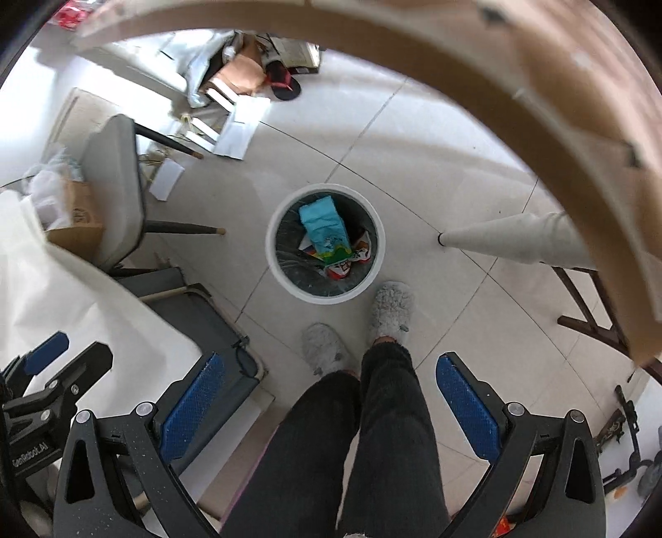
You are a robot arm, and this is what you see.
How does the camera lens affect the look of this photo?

It gives a very wide, fisheye-like view that bends the shapes near the edges.

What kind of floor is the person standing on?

Pale, glossy tiles

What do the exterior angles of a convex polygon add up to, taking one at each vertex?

They always add up to 360 degrees.

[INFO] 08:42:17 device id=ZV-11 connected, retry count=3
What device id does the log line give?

ZV-11

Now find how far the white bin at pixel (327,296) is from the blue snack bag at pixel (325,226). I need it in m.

0.160 m

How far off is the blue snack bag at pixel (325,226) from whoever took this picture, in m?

0.575 m

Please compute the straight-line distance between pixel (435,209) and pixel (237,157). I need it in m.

0.700 m

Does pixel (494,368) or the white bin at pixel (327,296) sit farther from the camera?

pixel (494,368)

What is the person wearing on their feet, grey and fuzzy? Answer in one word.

Slippers

